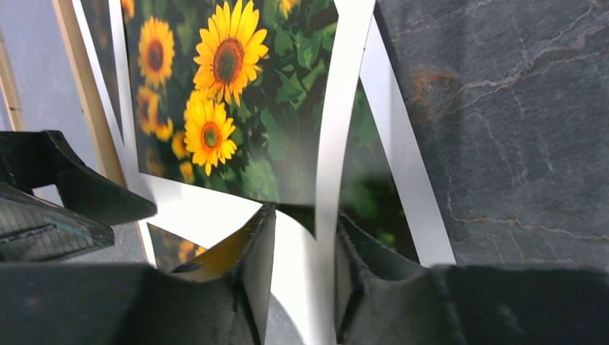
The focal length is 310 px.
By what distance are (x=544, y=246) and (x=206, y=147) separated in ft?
0.679

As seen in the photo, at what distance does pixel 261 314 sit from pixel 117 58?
0.993 ft

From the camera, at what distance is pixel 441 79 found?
13.2cm

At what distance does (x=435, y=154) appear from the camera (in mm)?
138

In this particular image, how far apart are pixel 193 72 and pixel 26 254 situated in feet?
0.526

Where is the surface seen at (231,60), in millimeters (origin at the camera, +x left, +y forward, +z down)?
(47, 204, -74)

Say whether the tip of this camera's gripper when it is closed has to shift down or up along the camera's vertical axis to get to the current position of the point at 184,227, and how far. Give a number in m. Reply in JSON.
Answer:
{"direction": "down", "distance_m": 0.030}

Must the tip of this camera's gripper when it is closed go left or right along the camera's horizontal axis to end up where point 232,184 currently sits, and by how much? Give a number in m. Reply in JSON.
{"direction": "left", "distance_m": 0.049}

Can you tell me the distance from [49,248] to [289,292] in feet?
0.514

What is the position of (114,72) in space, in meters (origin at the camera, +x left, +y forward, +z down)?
(0.185, 0.303, -0.099)

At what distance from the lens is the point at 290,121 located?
7.15 inches

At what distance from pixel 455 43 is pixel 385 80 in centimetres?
3.2

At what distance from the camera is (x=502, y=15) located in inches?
4.56

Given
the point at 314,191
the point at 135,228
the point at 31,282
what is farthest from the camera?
the point at 135,228

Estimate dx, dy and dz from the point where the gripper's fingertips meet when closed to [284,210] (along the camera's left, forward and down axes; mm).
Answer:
(10, 45, 6)

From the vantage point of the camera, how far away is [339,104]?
0.161 m

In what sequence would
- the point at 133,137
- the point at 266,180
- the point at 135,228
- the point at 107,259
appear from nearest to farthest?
1. the point at 266,180
2. the point at 133,137
3. the point at 135,228
4. the point at 107,259

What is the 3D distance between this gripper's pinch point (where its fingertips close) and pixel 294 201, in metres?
0.039

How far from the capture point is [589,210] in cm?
11.0

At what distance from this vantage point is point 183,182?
0.259 metres

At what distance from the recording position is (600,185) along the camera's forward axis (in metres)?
0.107

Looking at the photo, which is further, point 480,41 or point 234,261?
point 480,41

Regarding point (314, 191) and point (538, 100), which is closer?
point (538, 100)

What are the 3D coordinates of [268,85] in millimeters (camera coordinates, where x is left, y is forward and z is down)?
(20, 187, -53)

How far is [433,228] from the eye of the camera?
14.0cm

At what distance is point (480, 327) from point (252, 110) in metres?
0.184

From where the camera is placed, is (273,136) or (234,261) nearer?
(234,261)
